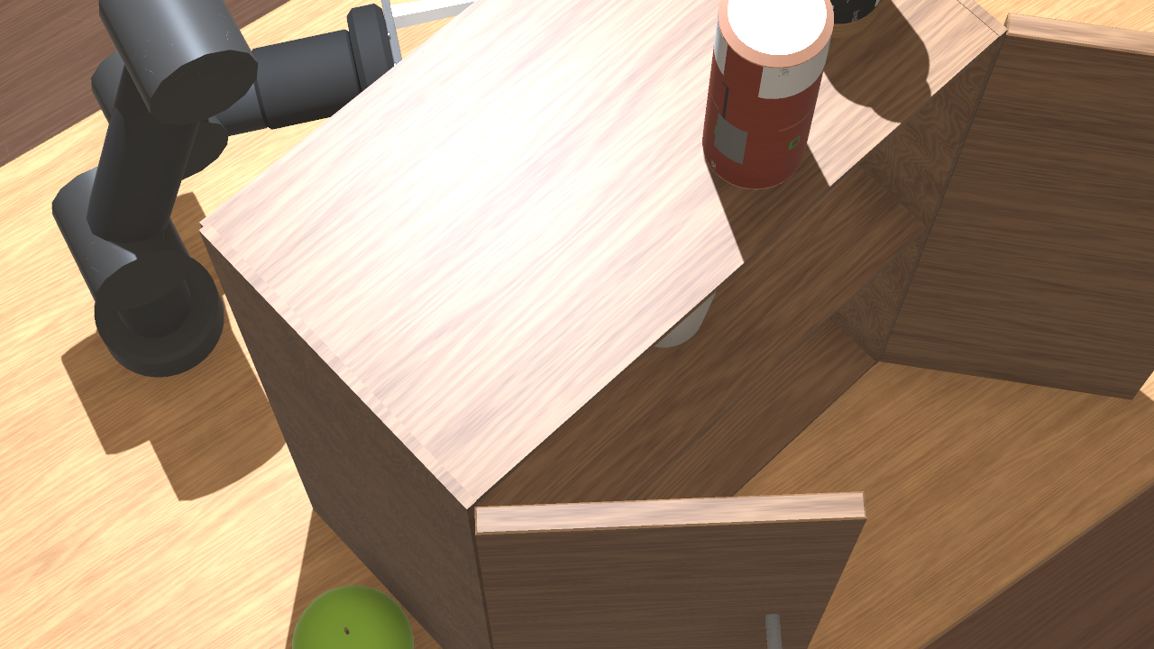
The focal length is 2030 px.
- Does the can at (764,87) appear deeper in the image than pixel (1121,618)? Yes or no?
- No
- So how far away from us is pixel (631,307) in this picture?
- 101 cm
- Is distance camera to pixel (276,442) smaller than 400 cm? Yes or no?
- Yes
